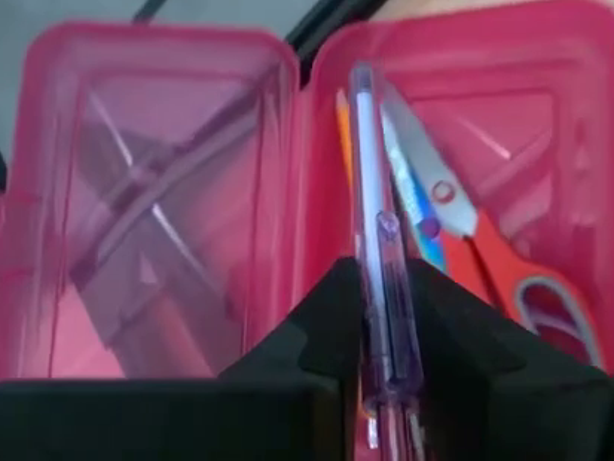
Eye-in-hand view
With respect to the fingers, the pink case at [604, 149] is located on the right.
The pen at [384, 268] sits 1.1 centimetres from the gripper's fingertips.
